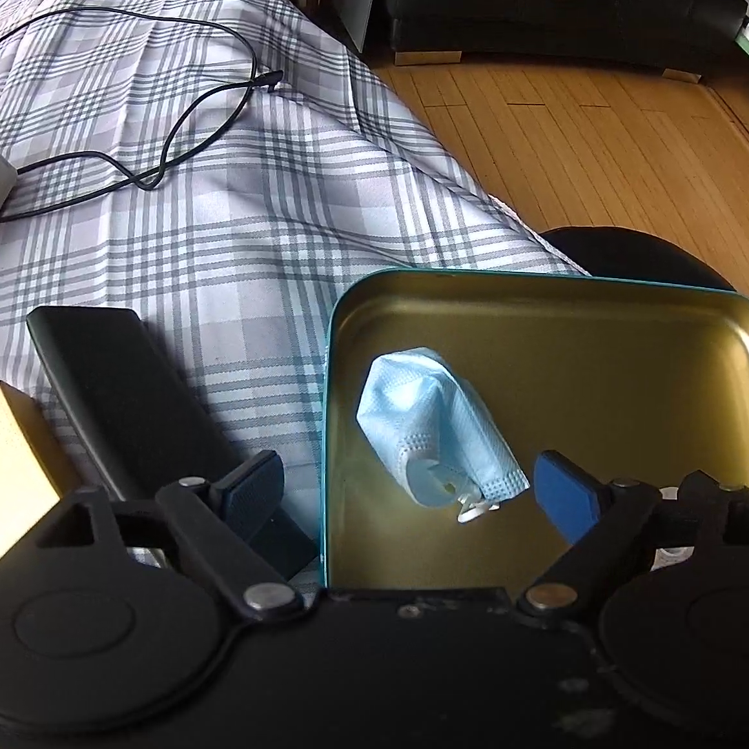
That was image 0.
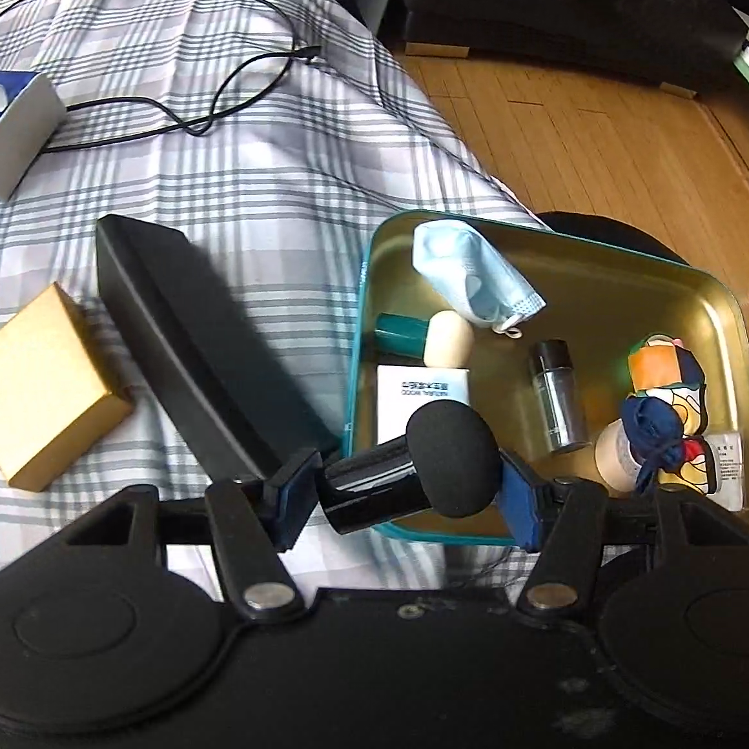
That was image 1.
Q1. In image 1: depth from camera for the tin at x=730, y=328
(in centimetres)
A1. 33.7 cm from the camera.

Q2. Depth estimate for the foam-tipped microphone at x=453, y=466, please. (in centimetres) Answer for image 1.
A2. Roughly 12.8 cm.

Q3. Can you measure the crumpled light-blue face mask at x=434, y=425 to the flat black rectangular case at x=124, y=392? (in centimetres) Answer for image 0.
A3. That's roughly 13.6 cm.

